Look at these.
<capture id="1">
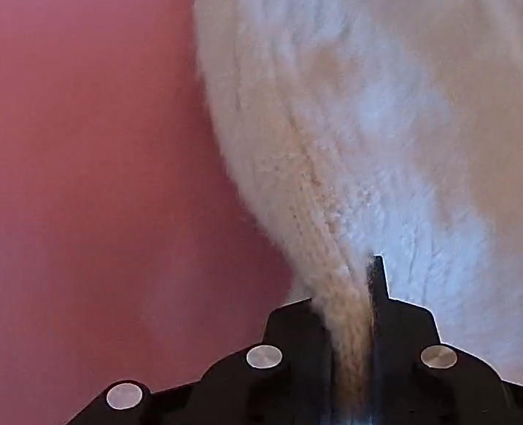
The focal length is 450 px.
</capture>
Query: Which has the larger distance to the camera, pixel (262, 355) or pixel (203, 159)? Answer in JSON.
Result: {"value": "pixel (203, 159)"}
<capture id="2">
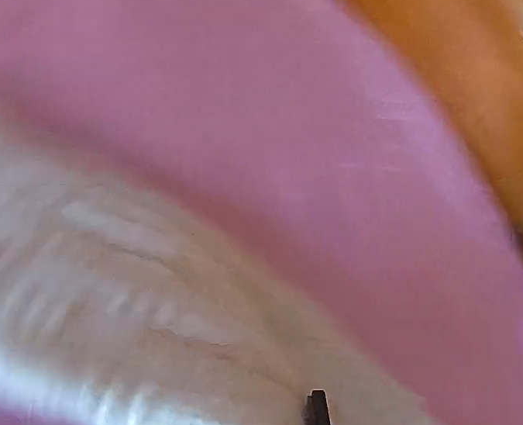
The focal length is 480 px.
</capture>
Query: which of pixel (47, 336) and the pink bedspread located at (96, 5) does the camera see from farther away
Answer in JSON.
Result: {"value": "pink bedspread located at (96, 5)"}
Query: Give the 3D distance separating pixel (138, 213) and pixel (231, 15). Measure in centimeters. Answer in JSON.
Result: {"value_cm": 16.2}
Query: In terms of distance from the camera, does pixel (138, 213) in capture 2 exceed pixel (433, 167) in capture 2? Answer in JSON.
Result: {"value": false}
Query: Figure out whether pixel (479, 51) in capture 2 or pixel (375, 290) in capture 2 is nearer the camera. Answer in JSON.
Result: {"value": "pixel (375, 290) in capture 2"}
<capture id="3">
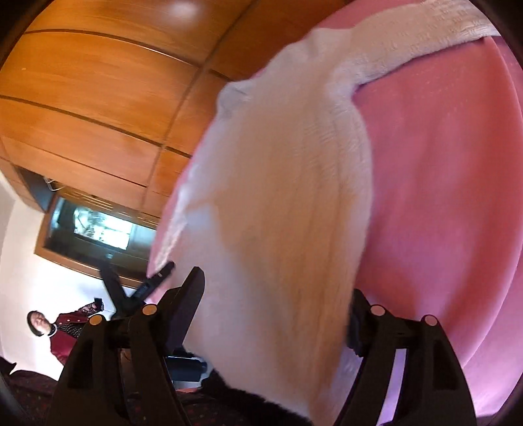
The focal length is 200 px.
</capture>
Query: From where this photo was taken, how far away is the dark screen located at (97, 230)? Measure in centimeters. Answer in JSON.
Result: {"value_cm": 270.8}
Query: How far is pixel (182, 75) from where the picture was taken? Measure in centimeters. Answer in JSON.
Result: {"value_cm": 48.1}
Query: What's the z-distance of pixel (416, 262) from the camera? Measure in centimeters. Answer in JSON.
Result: {"value_cm": 7.9}
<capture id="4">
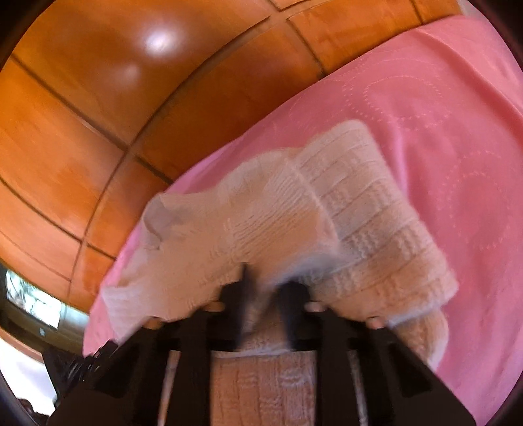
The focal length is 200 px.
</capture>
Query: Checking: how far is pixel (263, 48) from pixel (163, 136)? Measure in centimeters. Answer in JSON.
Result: {"value_cm": 24.2}
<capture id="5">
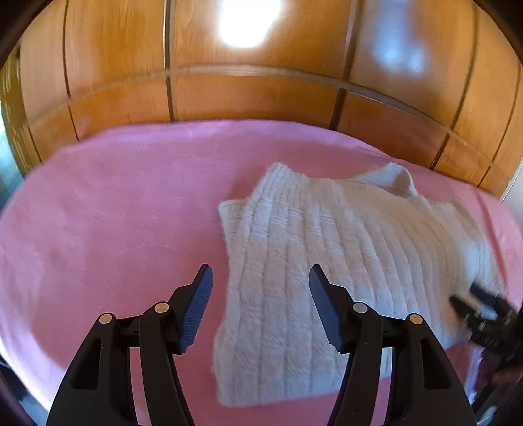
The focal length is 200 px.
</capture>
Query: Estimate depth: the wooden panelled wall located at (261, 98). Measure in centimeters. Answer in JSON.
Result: {"value_cm": 39.8}
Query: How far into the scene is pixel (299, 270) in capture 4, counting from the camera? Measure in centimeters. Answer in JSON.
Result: {"value_cm": 9.8}
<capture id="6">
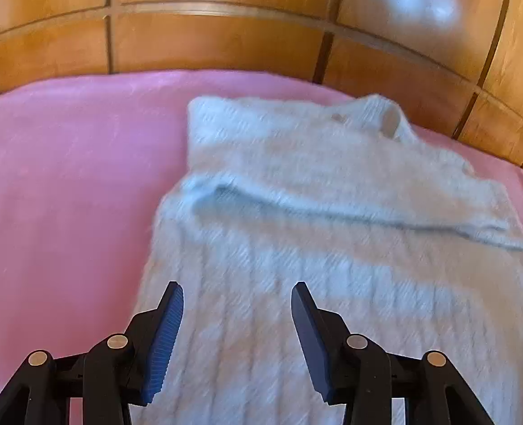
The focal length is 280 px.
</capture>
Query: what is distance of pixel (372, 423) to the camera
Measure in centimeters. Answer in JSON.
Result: {"value_cm": 4.7}
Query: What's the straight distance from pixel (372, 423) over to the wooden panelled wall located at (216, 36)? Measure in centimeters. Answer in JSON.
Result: {"value_cm": 53.0}
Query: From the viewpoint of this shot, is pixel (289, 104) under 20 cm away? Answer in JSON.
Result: {"value": false}
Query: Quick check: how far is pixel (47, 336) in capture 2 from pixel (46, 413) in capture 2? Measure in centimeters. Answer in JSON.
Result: {"value_cm": 2.1}
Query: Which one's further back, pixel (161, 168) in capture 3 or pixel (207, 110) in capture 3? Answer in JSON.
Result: {"value": "pixel (161, 168) in capture 3"}
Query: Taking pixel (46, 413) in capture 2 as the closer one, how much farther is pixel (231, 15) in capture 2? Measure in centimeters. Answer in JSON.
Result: {"value_cm": 15.8}
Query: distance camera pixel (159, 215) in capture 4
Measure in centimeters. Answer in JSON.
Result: {"value_cm": 22.6}
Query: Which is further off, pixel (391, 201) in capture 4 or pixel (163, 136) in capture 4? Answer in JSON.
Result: {"value": "pixel (163, 136) in capture 4"}
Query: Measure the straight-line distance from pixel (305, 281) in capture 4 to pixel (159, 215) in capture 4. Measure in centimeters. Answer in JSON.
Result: {"value_cm": 19.9}
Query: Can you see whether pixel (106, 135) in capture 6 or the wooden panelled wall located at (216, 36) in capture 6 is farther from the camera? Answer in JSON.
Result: {"value": "wooden panelled wall located at (216, 36) in capture 6"}
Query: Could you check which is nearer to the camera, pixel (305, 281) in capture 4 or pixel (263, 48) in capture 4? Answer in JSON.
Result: {"value": "pixel (305, 281) in capture 4"}
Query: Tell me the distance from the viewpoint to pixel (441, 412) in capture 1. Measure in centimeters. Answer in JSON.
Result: {"value_cm": 7.1}
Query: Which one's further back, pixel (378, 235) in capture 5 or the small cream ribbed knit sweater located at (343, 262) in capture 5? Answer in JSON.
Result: {"value": "pixel (378, 235) in capture 5"}
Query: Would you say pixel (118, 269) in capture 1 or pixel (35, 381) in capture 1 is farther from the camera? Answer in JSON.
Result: {"value": "pixel (118, 269) in capture 1"}
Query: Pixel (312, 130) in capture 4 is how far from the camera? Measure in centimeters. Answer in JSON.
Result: {"value_cm": 19.8}
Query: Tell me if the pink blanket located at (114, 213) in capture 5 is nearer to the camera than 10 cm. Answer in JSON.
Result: {"value": false}
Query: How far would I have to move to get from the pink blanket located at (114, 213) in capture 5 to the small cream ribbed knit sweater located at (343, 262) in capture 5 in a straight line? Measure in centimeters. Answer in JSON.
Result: {"value_cm": 26.5}
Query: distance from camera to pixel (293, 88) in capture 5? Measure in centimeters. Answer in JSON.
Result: {"value_cm": 37.7}
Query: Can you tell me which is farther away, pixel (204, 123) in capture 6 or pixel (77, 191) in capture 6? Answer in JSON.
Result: {"value": "pixel (204, 123) in capture 6"}
